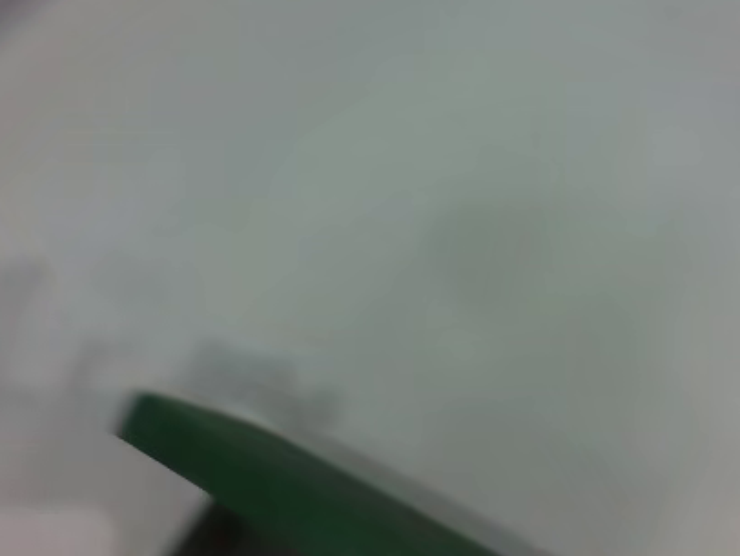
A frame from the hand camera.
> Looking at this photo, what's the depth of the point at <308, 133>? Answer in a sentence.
The camera depth at the point at <308, 133> is 0.53 m.
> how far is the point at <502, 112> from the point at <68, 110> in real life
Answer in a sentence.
The 3D distance between the point at <68, 110> and the point at <502, 112> comes to 0.26 m.
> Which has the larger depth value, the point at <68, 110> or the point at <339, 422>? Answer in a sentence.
Checking the point at <68, 110> against the point at <339, 422>, the farther from the camera turns out to be the point at <68, 110>.
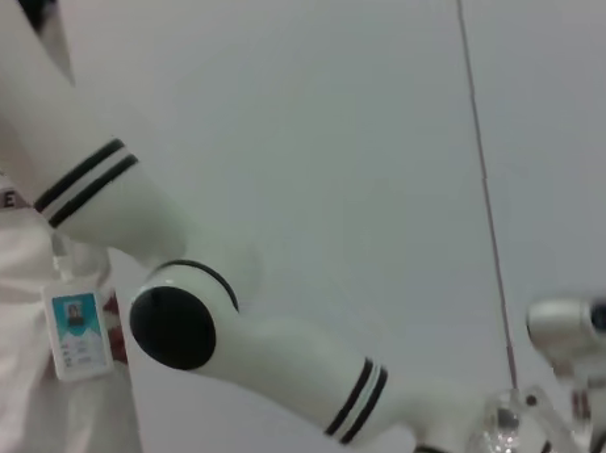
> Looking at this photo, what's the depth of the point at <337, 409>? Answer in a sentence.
The camera depth at the point at <337, 409> is 0.52 m.
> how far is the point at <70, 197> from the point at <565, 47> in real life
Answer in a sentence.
The 3D distance between the point at <565, 47> and the point at <70, 197> comes to 0.49 m.
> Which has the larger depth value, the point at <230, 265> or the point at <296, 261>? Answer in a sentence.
Checking the point at <230, 265> against the point at <296, 261>, the farther from the camera turns out to be the point at <296, 261>.
